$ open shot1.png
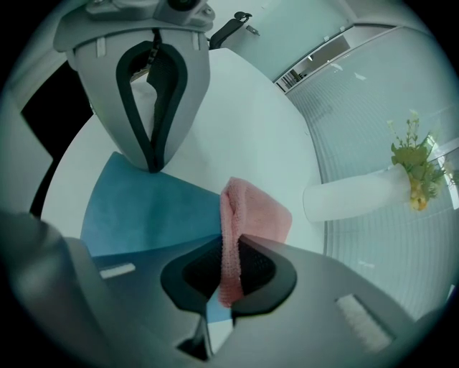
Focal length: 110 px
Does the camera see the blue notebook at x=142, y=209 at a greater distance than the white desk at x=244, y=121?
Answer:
No.
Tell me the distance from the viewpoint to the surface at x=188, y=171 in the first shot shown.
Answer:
Approx. 111 millimetres.
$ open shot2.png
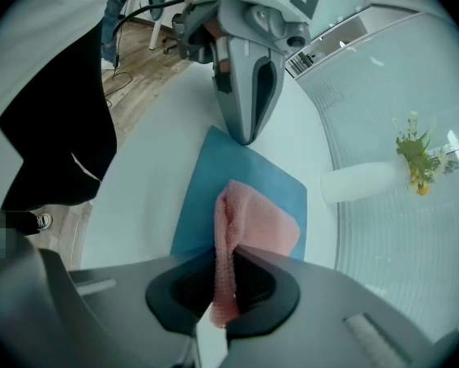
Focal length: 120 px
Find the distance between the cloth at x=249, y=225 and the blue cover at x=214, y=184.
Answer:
Approx. 53 millimetres.
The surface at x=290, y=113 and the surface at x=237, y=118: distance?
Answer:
Approx. 276 millimetres.
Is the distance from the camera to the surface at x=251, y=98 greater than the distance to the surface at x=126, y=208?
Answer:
Yes.
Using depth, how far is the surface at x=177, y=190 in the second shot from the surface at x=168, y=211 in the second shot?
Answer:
Approx. 21 millimetres.
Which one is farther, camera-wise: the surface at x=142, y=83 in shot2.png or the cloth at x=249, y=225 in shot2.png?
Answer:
The surface at x=142, y=83 in shot2.png.
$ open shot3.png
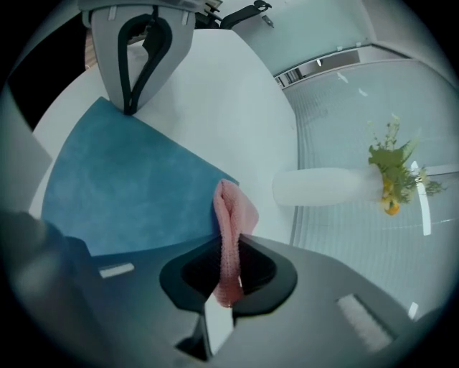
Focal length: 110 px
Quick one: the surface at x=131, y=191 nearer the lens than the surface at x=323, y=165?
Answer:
Yes.
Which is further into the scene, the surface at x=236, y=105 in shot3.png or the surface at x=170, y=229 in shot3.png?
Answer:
The surface at x=236, y=105 in shot3.png.
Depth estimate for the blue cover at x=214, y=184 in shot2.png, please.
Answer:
Approx. 119 millimetres.
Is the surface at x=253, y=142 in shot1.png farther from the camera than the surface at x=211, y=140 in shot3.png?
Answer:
Yes.
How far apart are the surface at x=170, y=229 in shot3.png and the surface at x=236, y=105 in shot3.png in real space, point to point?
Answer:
Approx. 242 millimetres.
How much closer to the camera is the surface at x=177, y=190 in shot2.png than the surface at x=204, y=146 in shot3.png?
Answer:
42 millimetres.
